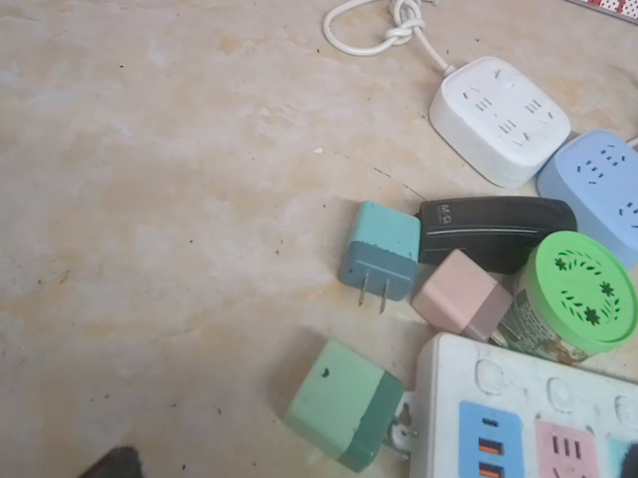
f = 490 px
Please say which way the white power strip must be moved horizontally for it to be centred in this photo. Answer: Left.
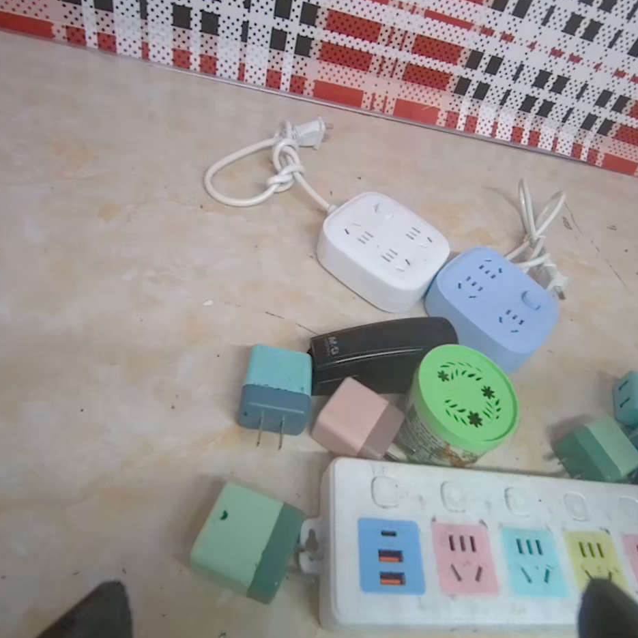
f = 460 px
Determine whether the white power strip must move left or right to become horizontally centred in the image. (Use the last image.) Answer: Left.
